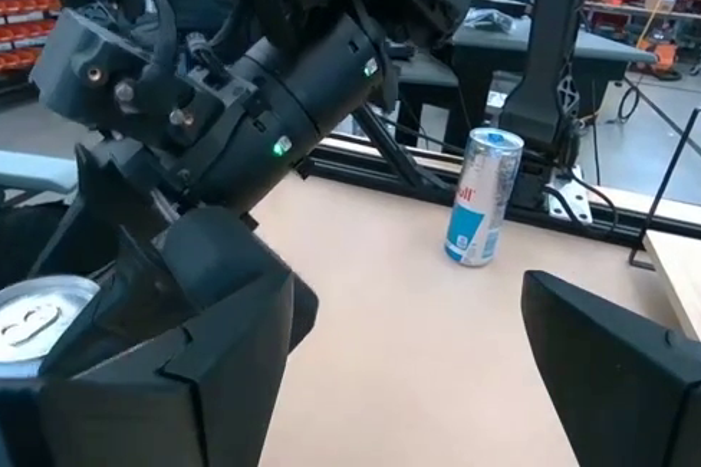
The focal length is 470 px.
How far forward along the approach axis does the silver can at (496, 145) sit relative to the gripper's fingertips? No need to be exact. Roughly 35 centimetres.
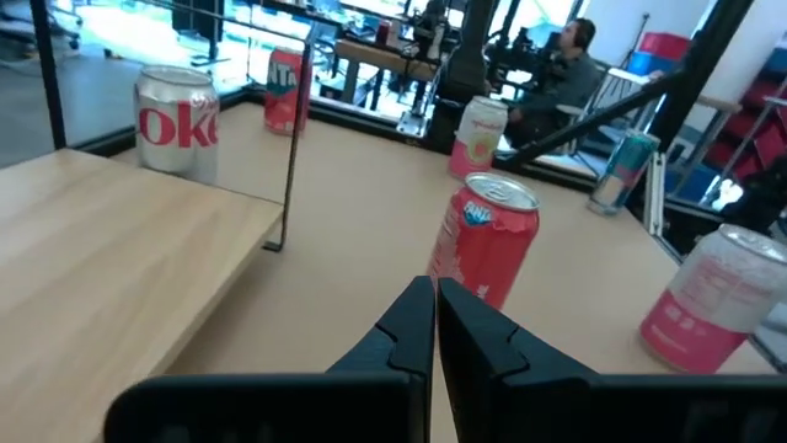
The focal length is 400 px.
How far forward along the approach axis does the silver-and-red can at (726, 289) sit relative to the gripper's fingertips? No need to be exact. Roughly 18 centimetres.
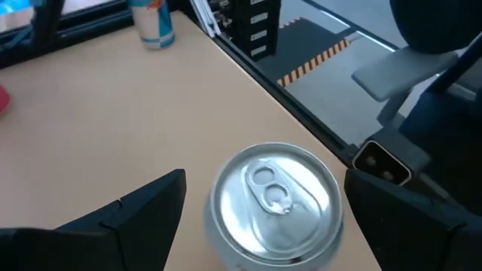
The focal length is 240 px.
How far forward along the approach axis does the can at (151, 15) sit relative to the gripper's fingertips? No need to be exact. Roughly 28 centimetres.
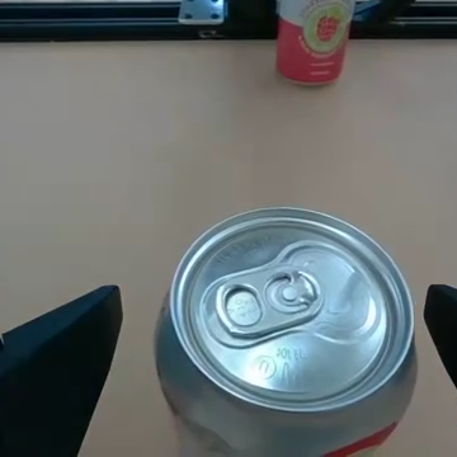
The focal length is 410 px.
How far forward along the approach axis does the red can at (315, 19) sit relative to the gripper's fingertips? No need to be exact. Roughly 31 centimetres.
